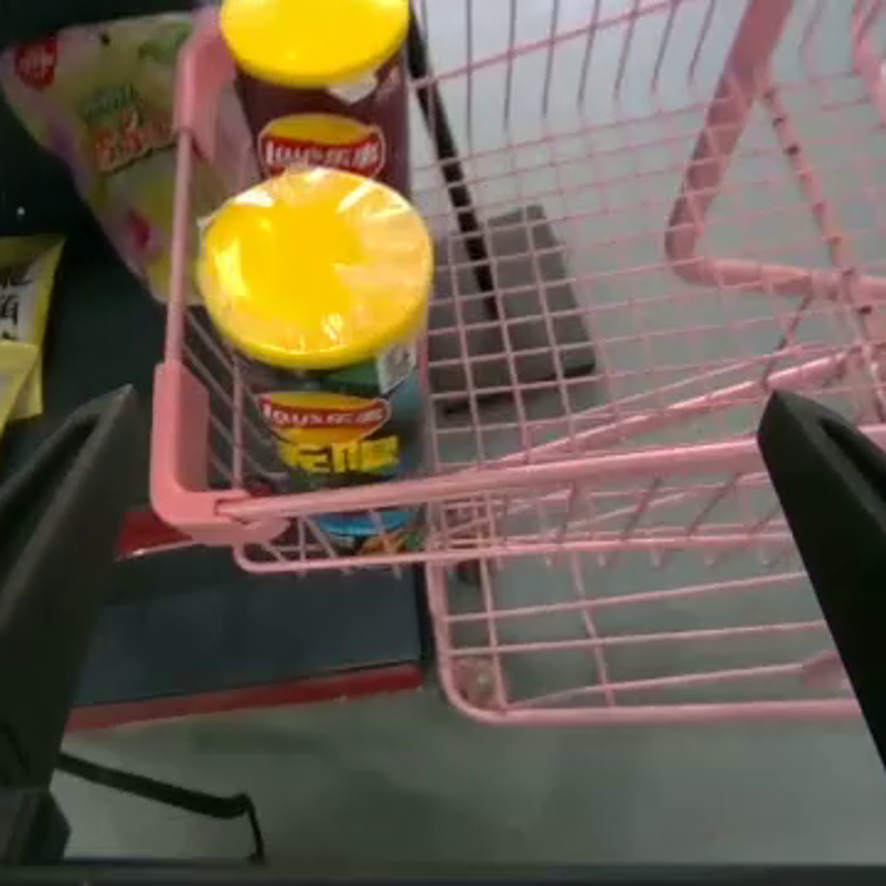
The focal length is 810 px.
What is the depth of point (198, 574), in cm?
100.5
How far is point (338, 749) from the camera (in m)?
0.997
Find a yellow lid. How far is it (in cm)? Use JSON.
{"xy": [316, 262], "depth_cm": 23.1}
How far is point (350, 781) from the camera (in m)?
0.979
